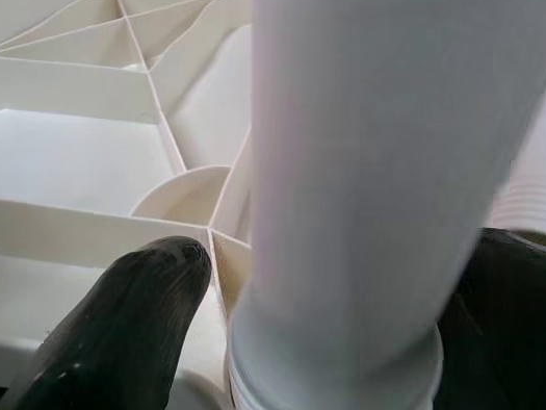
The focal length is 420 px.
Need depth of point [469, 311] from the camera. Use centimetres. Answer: 7.6 centimetres
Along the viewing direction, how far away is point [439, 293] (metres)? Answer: 0.071 metres
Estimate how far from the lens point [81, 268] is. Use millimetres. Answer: 165 millimetres
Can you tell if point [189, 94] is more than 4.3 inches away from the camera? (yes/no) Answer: yes
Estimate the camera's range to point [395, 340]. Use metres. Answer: 0.067 metres
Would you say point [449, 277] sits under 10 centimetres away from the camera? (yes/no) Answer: yes
